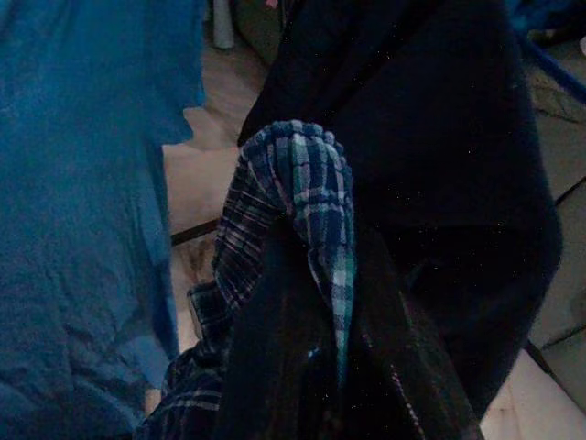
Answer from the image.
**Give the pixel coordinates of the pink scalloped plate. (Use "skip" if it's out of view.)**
skip

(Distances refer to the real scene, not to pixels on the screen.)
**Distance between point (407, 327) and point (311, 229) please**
Around 2 cm.

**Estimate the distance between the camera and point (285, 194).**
Around 8 cm.

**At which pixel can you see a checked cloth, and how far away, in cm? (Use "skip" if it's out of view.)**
(306, 197), 7 cm

